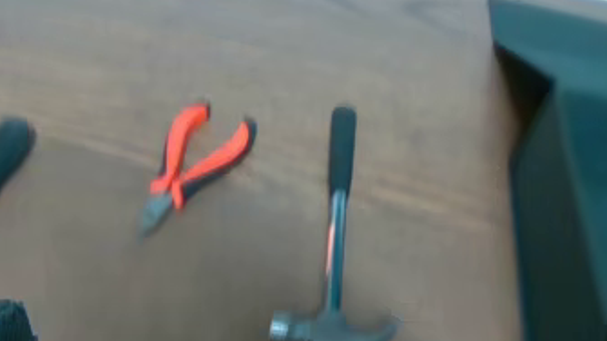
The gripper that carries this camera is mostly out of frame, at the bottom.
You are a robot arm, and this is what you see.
Prompt: How far apart sideways are the gripper tips and the screwdriver @ (9, 144), and in what direction?
Response: 18.2 cm left

Prompt: Forward gap along the approach axis between gripper tips and the screwdriver @ (9, 144)?
Response: 23.3 cm

Prompt: Along the direction of approach, how far does the hammer @ (323, 334) lie ahead of the tips?
Response: 14.9 cm

